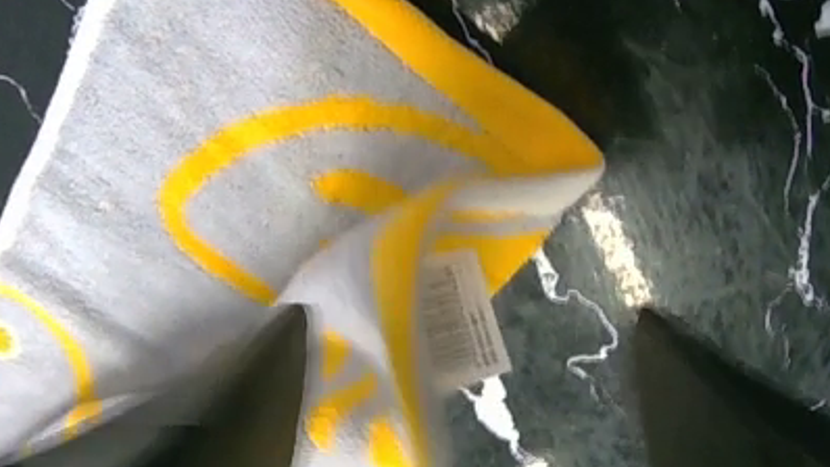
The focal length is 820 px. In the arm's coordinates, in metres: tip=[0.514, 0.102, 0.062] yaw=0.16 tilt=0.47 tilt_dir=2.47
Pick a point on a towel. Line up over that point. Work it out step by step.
Towel: at (263, 138)
Spot straight below the gripper: (531, 211)
Error right in the image: about -0.070 m
Error up in the image: about 0.006 m
Image right, in the arm's axes = (cos(yaw), sin(yaw)) = (cos(0.16), sin(0.16)) = (0.987, 0.159)
Image up, in the arm's axes = (-sin(yaw), cos(yaw)) = (-0.159, 0.987)
Move = error right * image right + error up * image up = -0.070 * (0.987, 0.159) + 0.006 * (-0.159, 0.987) = (-0.070, -0.005) m
Target = tip + move = (0.514, 0.102) + (-0.070, -0.005) = (0.444, 0.097) m
Distance to move = sqrt((-0.070)^2 + (-0.005)^2) = 0.070 m
Already lined up (within 0.02 m)? 0.070 >= 0.02, so no
